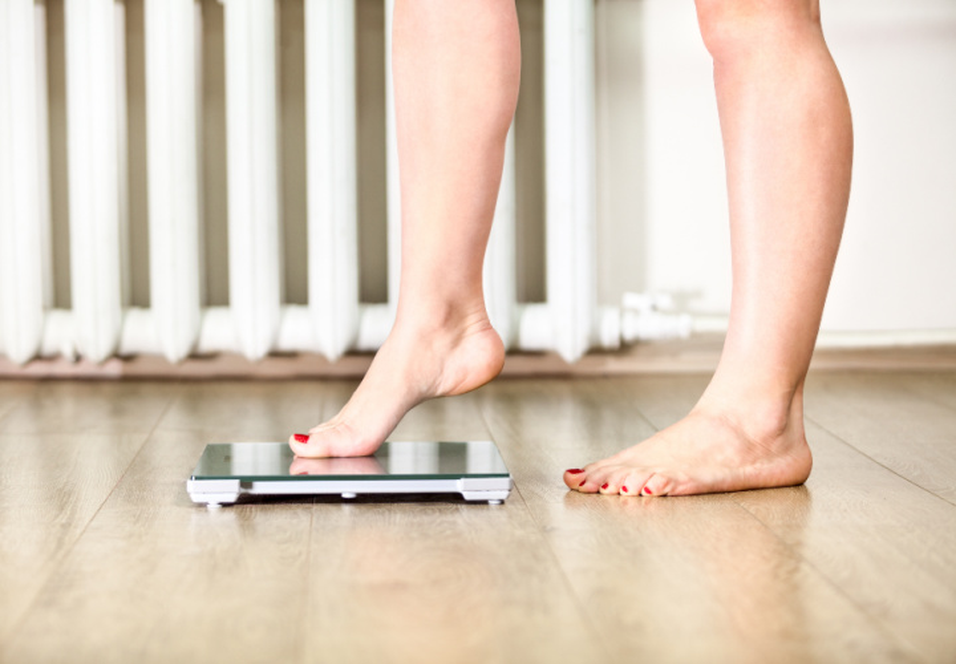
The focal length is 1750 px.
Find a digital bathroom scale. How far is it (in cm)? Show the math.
Pixel: (351, 473)
Edges: (189, 478), (505, 470)
Span in pixels = √((505 - 189)² + (478 - 470)²) = 316 px
Physical span ≈ 30.0 cm
Distance = focal length · physical span / span in pixels = 1750 · 30.0 / 316 = 166.1 cm
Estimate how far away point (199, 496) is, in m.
1.639
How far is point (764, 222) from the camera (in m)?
1.701
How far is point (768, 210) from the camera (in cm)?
169.8
